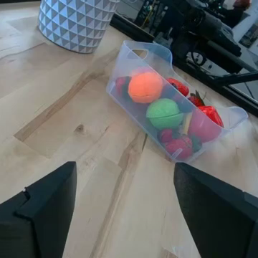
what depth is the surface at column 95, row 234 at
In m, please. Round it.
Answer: 0.17 m
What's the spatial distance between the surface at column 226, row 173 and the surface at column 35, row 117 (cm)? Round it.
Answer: 26 cm
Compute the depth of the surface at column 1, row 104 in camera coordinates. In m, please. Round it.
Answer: 0.20 m
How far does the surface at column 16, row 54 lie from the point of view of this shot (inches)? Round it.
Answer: 10 in
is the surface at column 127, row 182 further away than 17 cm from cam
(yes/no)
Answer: Yes
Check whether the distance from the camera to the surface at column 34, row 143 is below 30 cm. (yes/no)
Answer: Yes
